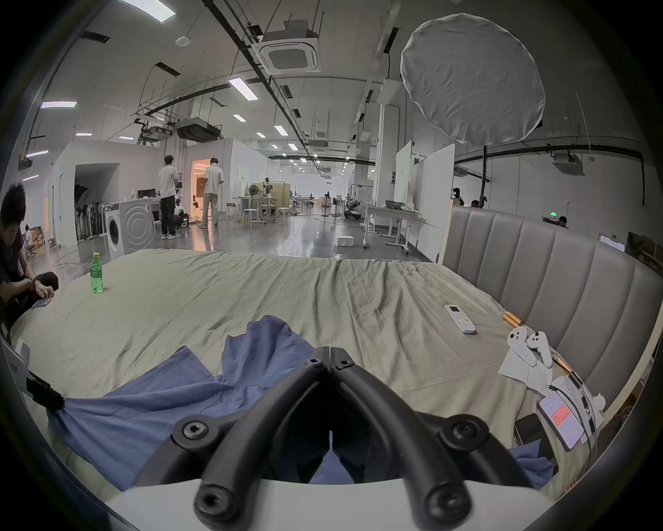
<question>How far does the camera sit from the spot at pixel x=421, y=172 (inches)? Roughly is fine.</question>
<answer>127 inches</answer>
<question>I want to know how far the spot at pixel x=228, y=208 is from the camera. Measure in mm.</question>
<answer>5871 millimeters</answer>
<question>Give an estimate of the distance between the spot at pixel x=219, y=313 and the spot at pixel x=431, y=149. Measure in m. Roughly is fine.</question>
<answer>7.57 meters</answer>
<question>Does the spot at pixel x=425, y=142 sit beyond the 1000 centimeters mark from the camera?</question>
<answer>no</answer>
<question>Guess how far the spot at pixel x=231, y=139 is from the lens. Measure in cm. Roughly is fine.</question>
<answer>553 centimeters</answer>
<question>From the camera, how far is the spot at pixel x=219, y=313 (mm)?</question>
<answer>456 millimeters</answer>
